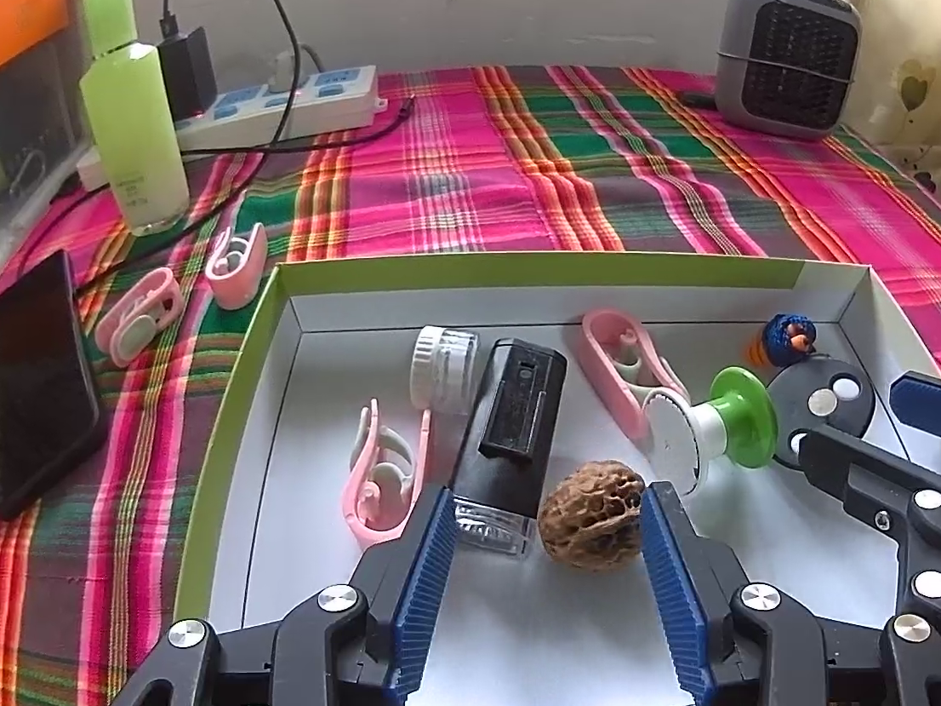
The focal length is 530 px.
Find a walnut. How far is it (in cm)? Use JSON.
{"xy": [591, 522], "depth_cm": 12.8}
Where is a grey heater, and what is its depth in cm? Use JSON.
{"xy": [789, 58], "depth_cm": 32.1}
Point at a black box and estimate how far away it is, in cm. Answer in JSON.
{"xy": [521, 411], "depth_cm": 15.2}
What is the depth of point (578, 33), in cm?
48.9
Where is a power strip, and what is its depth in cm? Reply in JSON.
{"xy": [329, 114], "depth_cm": 31.1}
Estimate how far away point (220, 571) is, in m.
0.112
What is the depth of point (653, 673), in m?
0.122
